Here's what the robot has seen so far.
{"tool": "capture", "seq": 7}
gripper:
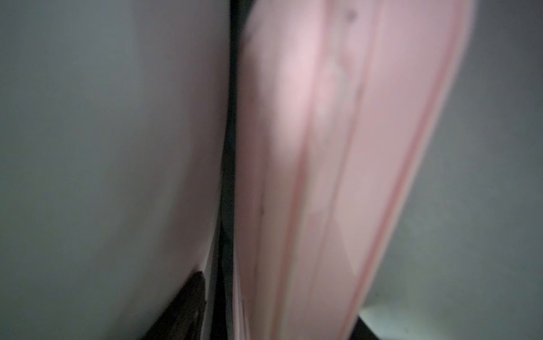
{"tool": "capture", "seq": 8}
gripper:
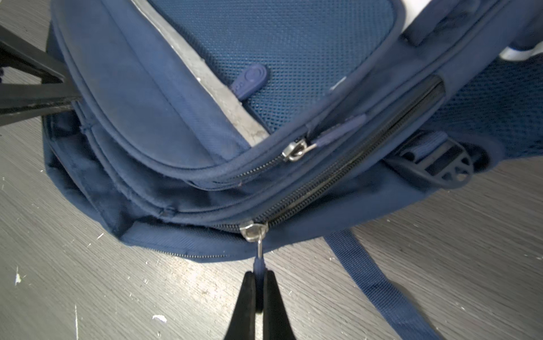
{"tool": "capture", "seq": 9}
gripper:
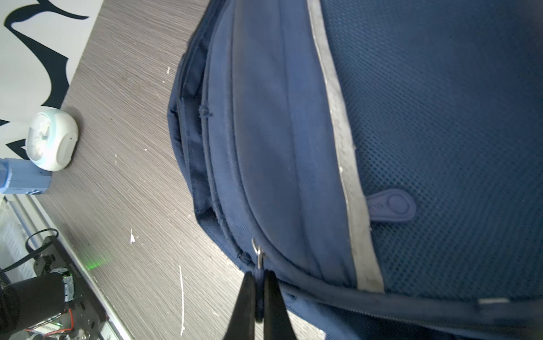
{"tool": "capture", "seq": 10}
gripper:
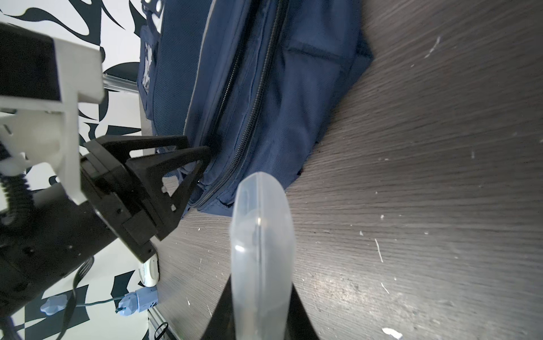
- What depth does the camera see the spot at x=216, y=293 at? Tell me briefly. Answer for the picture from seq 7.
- 9.6 cm, roughly.
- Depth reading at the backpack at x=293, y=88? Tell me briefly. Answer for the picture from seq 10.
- It's roughly 14.0 cm from the lens.
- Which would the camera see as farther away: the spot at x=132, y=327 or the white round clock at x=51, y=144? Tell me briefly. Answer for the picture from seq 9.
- Looks like the white round clock at x=51, y=144.
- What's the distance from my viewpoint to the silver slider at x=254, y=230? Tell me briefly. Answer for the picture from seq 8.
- It's roughly 10.0 cm from the lens.
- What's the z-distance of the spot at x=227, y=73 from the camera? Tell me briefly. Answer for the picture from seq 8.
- Roughly 10.1 cm from the viewpoint.
